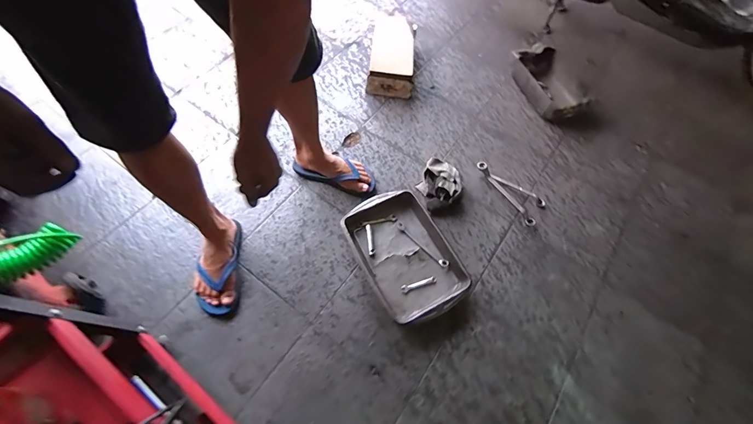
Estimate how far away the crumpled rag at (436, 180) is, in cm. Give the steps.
Edge pixels: (421, 172), (461, 191)
True size ≈ 13.9 cm
Size in the image = √((461 − 421)² + (191 − 172)²) = 44 px
Focal length ≈ 330 px
Depth = focal length × true size / size in the image = 330 × 13.9 / 44 = 104.2 cm
